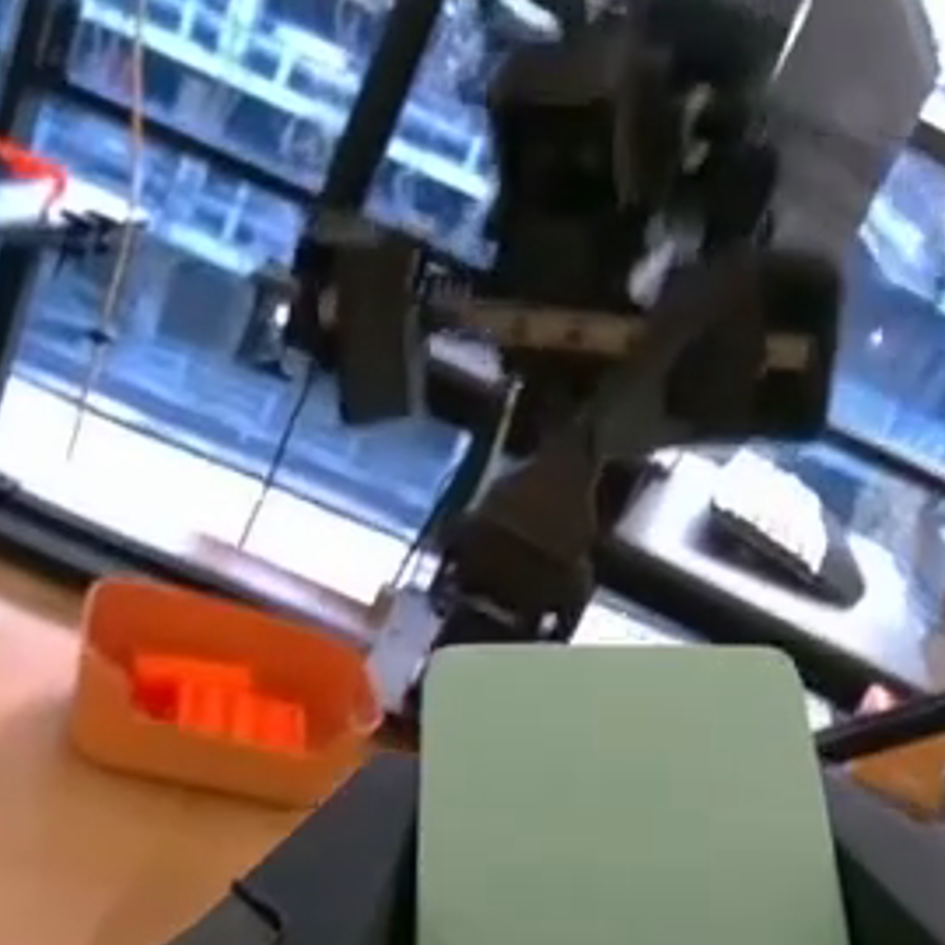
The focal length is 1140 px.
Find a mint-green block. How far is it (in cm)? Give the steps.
Pixel: (631, 901)
Endpoints: (418, 906), (841, 906)
Size in the image = 841 − 418 = 423 px
Physical size ≈ 3.0 cm
Distance = focal length × physical size / size in the image = 1140 × 3.0 / 423 = 8.1 cm
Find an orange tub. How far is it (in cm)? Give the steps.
Pixel: (148, 621)
Endpoints: (80, 665), (375, 725)
Size in the image = √((375 − 80)² + (725 − 665)²) = 301 px
Physical size ≈ 15.4 cm
Distance = focal length × physical size / size in the image = 1140 × 15.4 / 301 = 58.3 cm
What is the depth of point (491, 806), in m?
0.08
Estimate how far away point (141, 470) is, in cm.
295.5
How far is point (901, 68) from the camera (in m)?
1.16
